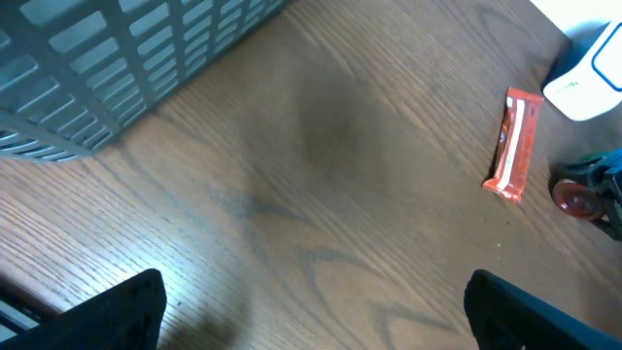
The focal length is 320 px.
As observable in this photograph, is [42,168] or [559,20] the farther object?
[559,20]

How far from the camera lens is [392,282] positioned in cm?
37.3

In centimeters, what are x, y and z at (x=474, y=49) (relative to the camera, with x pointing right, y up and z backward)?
(24.5, 19.2, -47.6)

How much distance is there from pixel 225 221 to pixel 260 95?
0.148 meters

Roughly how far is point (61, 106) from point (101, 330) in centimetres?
16.9

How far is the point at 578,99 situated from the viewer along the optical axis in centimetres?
47.5

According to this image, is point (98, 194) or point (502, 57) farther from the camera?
point (502, 57)

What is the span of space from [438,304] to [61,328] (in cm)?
40.3

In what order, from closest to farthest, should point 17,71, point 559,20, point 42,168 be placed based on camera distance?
point 17,71, point 42,168, point 559,20

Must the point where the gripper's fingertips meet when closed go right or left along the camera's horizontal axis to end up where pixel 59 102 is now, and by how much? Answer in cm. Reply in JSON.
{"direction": "left", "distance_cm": 14.3}

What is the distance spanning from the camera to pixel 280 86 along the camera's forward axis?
0.375m

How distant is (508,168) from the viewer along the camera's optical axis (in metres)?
0.438

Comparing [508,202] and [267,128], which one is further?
[508,202]

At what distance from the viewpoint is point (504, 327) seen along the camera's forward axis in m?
0.077

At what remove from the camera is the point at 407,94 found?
42.6 cm

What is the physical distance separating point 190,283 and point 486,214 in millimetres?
381

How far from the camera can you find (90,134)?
9.47 inches

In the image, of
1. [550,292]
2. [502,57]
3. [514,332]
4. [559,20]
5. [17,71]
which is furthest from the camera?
[559,20]

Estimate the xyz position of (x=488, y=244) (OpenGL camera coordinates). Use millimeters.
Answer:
(235, -93, -422)

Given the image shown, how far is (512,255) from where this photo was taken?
430 millimetres

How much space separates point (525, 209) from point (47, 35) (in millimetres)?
536

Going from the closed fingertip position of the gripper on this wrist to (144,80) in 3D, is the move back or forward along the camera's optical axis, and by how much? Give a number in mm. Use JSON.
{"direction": "forward", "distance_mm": 137}

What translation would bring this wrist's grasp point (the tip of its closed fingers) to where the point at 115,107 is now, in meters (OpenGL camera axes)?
(-0.147, 0.084, -0.138)

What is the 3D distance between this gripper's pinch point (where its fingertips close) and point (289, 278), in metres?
0.258

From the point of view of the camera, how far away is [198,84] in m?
0.347

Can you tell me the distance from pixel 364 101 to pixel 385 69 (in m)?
0.059

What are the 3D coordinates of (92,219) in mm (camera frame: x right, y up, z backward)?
(-210, -42, -298)
